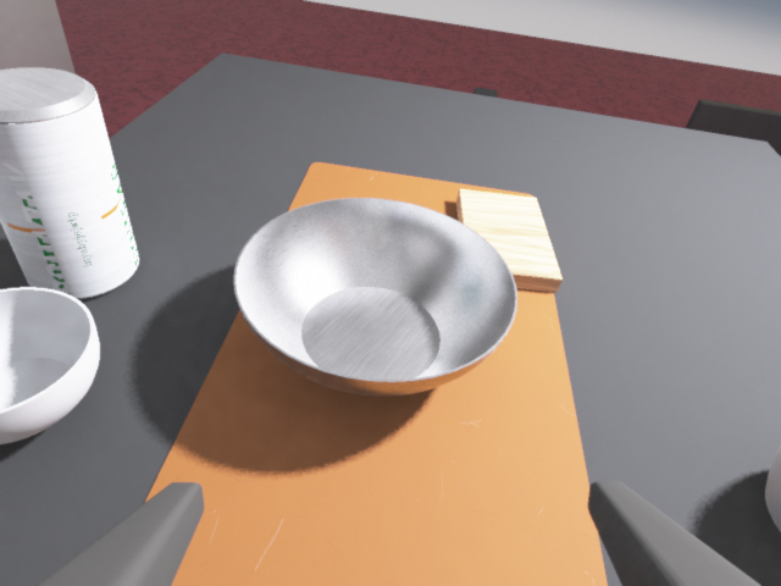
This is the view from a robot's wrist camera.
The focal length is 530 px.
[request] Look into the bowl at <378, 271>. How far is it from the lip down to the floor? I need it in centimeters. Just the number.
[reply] 4.9
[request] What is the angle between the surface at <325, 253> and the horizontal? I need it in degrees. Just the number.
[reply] 49
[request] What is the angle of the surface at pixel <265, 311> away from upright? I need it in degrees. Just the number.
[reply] 39
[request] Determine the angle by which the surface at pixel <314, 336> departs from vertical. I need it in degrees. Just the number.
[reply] 90
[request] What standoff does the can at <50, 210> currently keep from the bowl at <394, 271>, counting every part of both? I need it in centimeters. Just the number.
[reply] 8.3
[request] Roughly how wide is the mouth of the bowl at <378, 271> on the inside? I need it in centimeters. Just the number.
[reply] 15.6
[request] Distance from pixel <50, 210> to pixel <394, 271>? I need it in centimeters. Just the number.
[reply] 20.5
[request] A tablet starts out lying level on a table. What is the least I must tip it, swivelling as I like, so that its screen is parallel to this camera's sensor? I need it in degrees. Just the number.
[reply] 49
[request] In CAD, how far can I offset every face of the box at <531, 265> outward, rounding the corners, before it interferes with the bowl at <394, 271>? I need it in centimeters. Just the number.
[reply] 2.4
